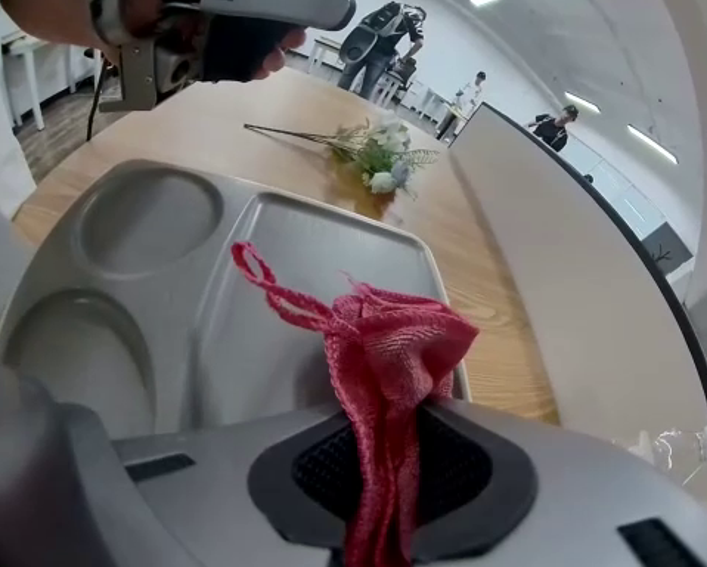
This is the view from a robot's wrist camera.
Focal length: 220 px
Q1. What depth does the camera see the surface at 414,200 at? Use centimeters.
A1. 41.8 cm

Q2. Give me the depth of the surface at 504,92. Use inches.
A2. 138.9 in

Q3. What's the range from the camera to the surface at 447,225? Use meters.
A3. 0.421 m

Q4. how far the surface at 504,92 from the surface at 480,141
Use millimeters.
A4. 5759 mm

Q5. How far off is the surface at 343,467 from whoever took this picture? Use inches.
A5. 3.0 in

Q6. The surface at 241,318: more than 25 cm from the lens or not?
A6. No

